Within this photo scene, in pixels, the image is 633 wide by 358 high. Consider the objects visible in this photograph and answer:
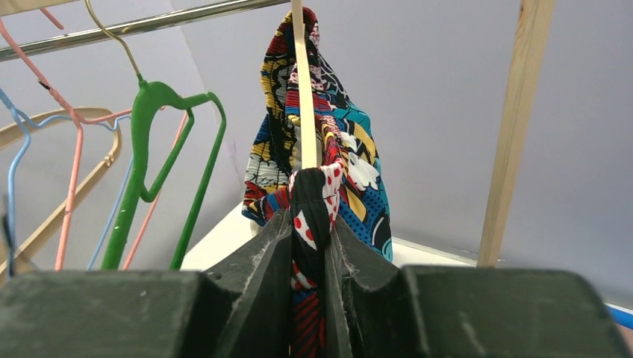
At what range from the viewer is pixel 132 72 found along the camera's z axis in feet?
2.208

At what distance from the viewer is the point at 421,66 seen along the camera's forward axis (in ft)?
1.678

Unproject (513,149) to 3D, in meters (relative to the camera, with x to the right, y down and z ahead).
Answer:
(0.188, -0.026, 0.301)

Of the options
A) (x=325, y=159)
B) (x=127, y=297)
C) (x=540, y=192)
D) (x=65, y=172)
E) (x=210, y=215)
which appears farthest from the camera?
(x=210, y=215)

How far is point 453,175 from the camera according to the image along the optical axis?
59.1 centimetres

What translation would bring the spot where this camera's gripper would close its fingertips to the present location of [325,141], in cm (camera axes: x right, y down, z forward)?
(0.8, -3.5, 0.2)

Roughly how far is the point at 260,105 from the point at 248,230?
33.2 cm

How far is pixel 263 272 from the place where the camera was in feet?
0.249

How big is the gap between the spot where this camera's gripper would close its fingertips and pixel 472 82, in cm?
44.1

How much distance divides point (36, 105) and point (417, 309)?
731 millimetres

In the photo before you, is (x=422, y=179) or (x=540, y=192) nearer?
(x=540, y=192)

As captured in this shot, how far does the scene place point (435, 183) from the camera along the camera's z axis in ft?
2.039

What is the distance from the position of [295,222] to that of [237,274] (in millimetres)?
38

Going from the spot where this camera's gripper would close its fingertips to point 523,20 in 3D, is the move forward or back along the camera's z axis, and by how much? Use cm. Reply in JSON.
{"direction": "forward", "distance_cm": 9.9}

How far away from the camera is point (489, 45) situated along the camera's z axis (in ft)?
1.459

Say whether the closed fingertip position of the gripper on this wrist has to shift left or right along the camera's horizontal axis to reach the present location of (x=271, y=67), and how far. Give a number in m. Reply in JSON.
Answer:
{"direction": "left", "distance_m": 0.027}

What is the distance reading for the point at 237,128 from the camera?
85.6cm

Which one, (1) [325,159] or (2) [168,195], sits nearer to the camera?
(1) [325,159]

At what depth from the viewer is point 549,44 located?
40.6 cm

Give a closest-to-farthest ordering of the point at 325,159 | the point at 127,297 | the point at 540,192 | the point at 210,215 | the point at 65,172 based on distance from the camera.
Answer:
the point at 127,297
the point at 325,159
the point at 540,192
the point at 65,172
the point at 210,215

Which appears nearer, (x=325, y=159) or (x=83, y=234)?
(x=325, y=159)

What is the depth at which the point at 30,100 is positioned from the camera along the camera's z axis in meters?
0.544

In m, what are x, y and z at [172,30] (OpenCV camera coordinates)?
(-0.323, -0.336, 0.730)

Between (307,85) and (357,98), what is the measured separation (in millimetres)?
458

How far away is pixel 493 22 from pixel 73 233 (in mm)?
825

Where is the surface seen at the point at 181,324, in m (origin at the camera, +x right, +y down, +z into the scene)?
(-0.013, 0.014, 0.030)

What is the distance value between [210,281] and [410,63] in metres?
0.546
